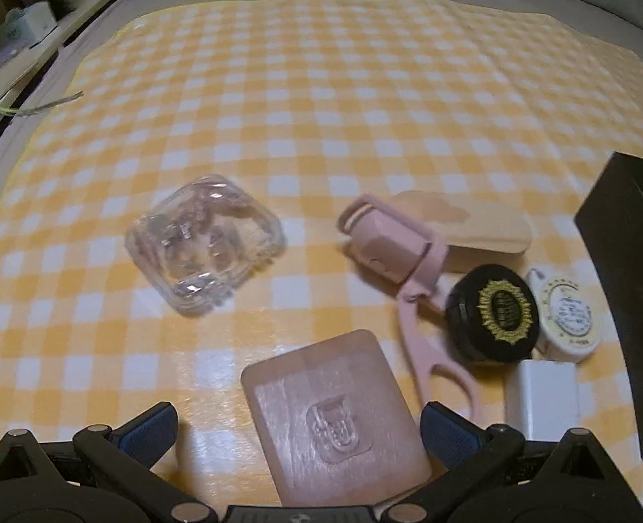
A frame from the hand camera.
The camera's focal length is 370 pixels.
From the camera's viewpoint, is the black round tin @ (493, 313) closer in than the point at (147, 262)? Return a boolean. True
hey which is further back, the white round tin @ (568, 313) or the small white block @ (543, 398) white round tin
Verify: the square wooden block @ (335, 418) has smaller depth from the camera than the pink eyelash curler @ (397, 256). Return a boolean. True
